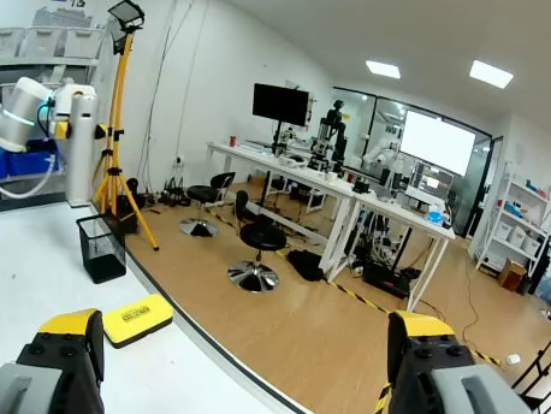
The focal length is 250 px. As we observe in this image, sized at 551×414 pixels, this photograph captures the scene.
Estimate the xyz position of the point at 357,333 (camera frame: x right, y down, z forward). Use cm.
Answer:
(56.0, 82.3, 145.6)

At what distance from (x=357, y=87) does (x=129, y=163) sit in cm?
507.4

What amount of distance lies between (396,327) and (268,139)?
4316mm

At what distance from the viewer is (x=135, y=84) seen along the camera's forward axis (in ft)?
6.765

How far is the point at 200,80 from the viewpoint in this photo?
271.4 centimetres

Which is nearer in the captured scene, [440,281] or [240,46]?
[440,281]

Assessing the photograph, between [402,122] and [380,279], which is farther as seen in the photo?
[402,122]

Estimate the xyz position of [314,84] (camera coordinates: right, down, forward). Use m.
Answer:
(0.879, -2.559, 4.883)

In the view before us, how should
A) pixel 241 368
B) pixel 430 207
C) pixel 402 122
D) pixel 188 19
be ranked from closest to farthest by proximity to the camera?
pixel 241 368, pixel 430 207, pixel 188 19, pixel 402 122

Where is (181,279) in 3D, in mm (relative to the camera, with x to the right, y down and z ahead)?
(-623, 492, 1564)

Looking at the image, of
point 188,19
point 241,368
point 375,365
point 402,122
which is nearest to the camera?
point 241,368

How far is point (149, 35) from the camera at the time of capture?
6.356 feet

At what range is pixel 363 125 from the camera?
5327 millimetres

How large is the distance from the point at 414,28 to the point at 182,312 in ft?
11.233

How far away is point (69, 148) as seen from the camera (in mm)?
293

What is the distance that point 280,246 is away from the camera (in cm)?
157.7

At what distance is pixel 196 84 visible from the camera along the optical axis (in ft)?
8.833

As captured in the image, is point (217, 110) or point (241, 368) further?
point (217, 110)

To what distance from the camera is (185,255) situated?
1846 mm

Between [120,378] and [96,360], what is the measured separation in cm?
25.3

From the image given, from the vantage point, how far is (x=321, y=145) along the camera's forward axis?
325.8 cm

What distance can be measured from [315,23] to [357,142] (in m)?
3.105

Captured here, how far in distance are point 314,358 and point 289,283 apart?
0.686 metres
